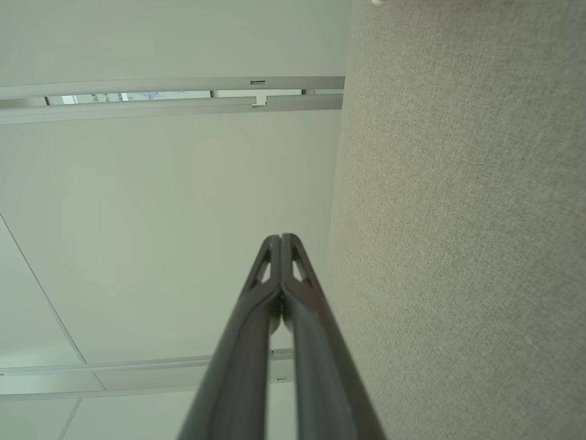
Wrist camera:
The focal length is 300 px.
| the surface at (580, 408) range from camera | 142 millimeters |
| less depth (the surface at (267, 200) vs the surface at (532, 327)) | the surface at (532, 327) |
| the surface at (186, 124) depth estimate | 739 millimeters |
